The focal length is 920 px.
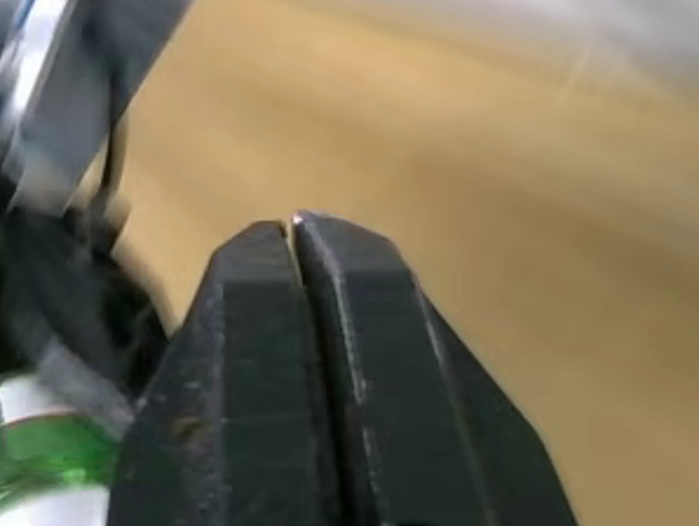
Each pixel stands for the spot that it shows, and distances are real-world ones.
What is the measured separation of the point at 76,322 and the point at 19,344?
0.02 meters

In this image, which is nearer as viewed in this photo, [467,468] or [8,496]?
[467,468]

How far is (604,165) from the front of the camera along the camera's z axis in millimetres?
414

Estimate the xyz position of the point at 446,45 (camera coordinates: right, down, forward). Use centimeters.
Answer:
(5.3, -11.8, 49.9)

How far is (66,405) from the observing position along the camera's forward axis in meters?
0.16

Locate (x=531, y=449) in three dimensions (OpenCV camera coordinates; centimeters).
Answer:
(1.3, 1.3, 7.1)

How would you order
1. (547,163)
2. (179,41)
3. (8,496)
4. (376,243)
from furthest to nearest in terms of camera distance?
(179,41)
(547,163)
(8,496)
(376,243)

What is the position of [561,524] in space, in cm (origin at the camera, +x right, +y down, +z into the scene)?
(1.4, 1.8, 6.7)

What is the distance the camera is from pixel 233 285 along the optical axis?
80 mm

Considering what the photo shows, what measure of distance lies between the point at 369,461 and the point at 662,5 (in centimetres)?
31.1

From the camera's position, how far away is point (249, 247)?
89 millimetres

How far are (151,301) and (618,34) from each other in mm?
281

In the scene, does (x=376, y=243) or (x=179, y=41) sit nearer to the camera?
(x=376, y=243)

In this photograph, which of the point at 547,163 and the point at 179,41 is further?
the point at 179,41

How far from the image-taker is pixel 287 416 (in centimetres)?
6.7

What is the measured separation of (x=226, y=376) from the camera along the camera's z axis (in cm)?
6.9

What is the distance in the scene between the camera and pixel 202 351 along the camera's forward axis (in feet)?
0.24

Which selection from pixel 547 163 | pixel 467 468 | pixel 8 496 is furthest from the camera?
pixel 547 163

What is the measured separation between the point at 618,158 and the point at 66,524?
0.33 meters

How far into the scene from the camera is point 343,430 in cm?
6.8

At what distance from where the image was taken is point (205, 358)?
72 mm

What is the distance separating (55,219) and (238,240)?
109 mm

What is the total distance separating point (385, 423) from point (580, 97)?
1.278 feet
